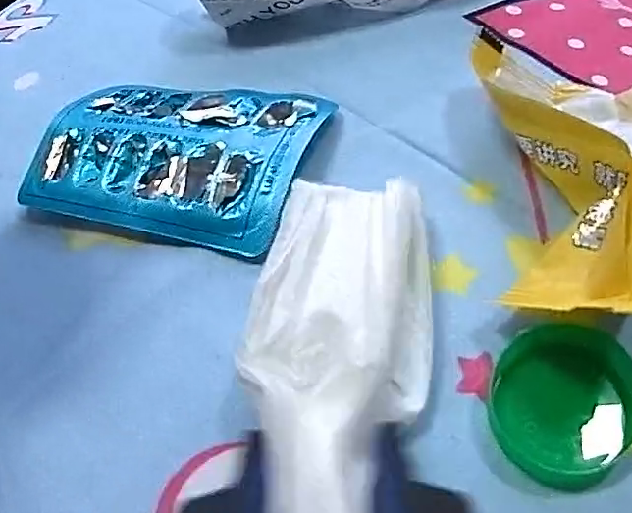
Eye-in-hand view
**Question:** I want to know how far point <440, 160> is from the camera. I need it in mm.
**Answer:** approx. 183 mm

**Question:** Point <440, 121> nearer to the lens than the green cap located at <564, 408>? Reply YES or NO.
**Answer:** NO

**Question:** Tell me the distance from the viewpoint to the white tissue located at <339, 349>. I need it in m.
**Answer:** approx. 0.126 m

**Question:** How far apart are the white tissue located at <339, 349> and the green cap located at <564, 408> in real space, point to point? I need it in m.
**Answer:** approx. 0.055 m

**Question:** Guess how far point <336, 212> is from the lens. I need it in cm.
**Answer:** approx. 15.3 cm

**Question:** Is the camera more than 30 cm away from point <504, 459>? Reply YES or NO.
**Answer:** NO

